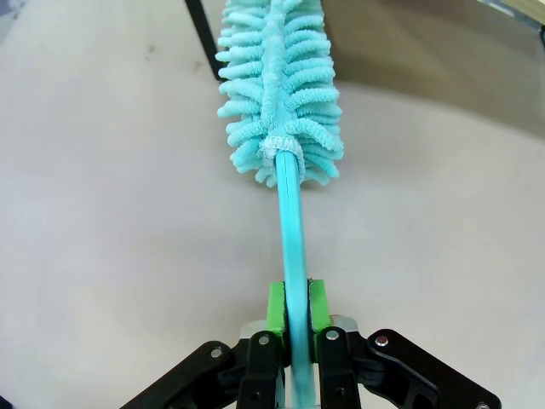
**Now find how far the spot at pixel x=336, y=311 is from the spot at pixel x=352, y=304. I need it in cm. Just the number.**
1.4

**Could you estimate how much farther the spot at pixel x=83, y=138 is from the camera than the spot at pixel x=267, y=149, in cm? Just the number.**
11.4

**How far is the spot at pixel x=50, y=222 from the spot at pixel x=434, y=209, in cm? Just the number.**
35.1

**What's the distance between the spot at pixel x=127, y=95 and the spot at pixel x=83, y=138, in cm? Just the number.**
6.0

